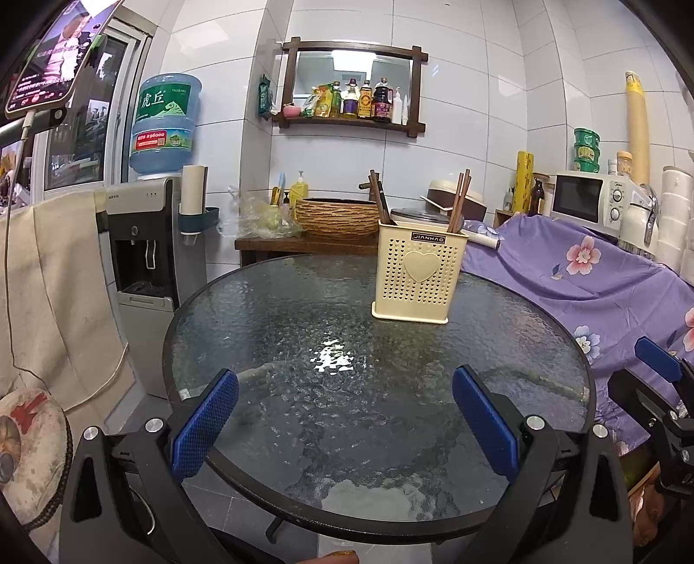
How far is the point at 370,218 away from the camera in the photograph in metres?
0.99

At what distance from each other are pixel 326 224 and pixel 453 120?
3.174ft

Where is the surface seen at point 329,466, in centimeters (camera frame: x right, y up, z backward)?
(-1.4, -14.6, -18.8)

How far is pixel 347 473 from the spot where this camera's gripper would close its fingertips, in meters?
0.13

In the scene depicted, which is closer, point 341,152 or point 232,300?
point 232,300

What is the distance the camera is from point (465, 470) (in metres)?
0.18

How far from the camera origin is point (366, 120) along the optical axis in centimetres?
109.1

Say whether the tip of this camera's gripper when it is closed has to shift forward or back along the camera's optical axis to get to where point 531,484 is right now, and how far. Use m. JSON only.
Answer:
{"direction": "back", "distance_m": 0.090}

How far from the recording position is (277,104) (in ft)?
3.62

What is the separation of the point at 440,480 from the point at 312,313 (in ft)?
1.07

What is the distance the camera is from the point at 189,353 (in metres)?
0.30

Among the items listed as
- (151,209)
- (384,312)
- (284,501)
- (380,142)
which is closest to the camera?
(284,501)

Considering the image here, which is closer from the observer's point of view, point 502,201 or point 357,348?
point 357,348

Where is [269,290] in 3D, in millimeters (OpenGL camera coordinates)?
(-156, 4, -523)

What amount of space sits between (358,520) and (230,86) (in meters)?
1.25

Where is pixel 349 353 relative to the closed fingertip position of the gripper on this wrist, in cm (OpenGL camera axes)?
(0.4, -4.7, -21.7)

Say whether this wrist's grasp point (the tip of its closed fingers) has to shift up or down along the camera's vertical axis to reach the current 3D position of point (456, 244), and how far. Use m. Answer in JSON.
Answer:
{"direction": "up", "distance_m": 0.108}

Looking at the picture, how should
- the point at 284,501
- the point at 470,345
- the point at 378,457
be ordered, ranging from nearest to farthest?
the point at 284,501, the point at 378,457, the point at 470,345

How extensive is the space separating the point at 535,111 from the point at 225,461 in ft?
6.27

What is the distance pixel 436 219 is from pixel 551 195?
27.17 inches

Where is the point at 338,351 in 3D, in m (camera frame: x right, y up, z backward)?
(-0.011, -0.079, -0.350)

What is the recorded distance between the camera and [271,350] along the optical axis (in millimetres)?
337

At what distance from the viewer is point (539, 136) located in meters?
1.03

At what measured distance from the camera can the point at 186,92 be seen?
608mm

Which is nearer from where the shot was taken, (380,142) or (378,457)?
(378,457)

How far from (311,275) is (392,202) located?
89.5 centimetres

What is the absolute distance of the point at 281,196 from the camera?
1256 mm
